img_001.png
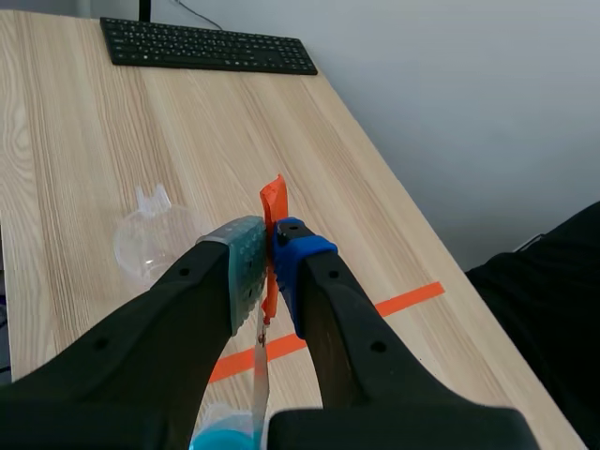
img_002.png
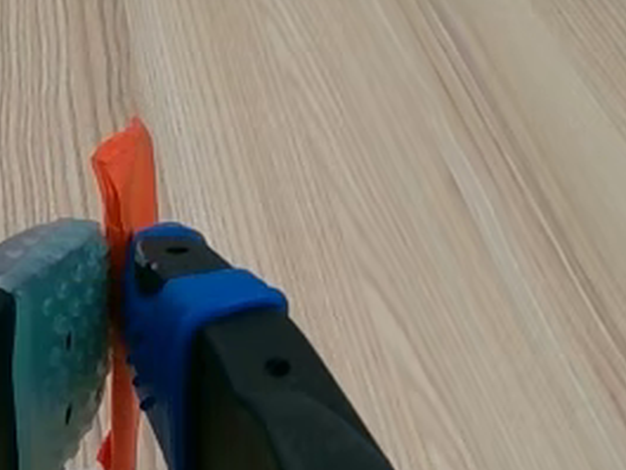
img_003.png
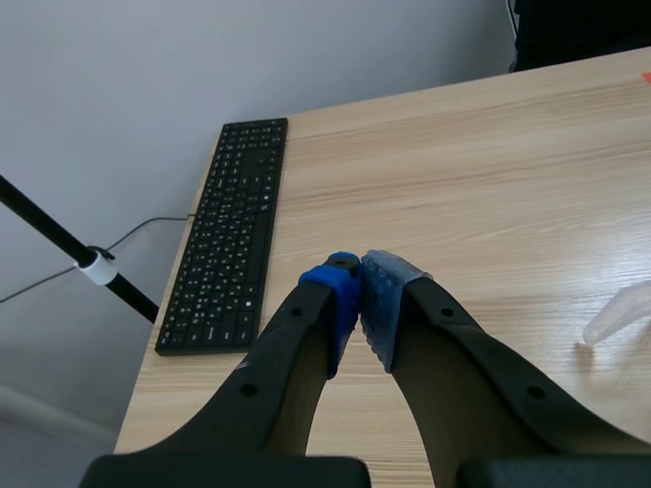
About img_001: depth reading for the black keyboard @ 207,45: 70.1 centimetres
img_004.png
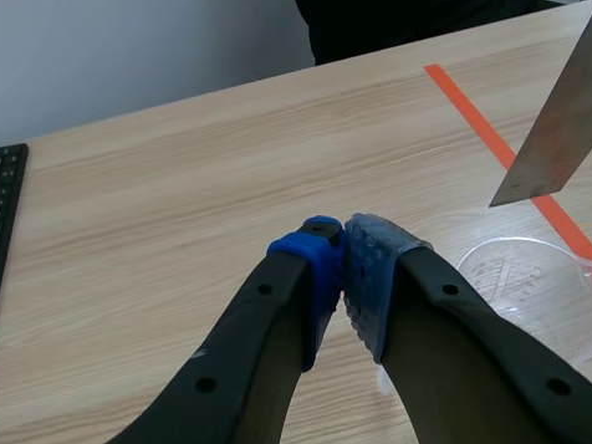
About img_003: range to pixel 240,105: 69.3 centimetres
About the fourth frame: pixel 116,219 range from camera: 51.5 centimetres
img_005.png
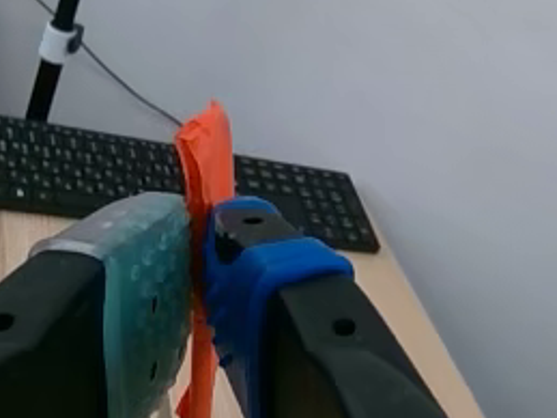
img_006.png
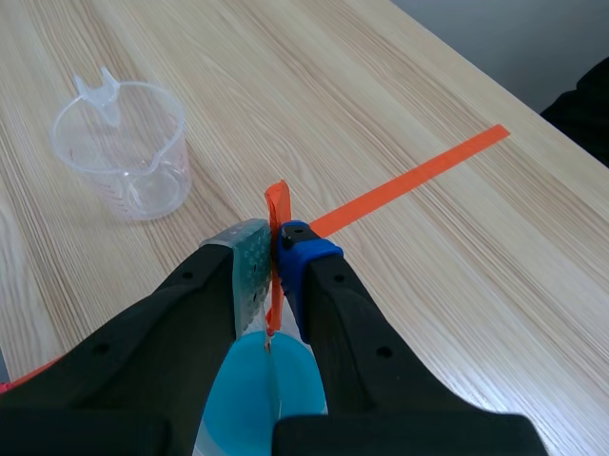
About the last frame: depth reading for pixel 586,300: 33.6 centimetres
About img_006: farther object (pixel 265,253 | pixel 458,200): Pixel 458,200
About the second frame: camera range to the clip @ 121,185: 12.3 centimetres
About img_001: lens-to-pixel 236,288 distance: 10.7 centimetres
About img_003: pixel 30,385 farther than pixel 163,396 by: 23.3 centimetres
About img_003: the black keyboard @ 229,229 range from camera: 52.4 centimetres
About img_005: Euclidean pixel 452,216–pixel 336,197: 13.0 centimetres
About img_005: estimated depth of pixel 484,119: 85.1 centimetres
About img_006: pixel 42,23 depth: 45.9 centimetres
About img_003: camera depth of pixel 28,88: 48.3 centimetres
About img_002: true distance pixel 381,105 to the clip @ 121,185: 36.2 centimetres
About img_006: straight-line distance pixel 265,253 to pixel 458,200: 30.8 centimetres
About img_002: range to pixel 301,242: 40.3 centimetres
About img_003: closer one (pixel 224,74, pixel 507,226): Pixel 507,226
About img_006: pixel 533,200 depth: 39.1 centimetres
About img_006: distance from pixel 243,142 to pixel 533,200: 31.3 centimetres
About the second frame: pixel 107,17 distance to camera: 48.1 centimetres
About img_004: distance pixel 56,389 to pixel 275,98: 40.4 centimetres
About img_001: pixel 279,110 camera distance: 68.7 centimetres
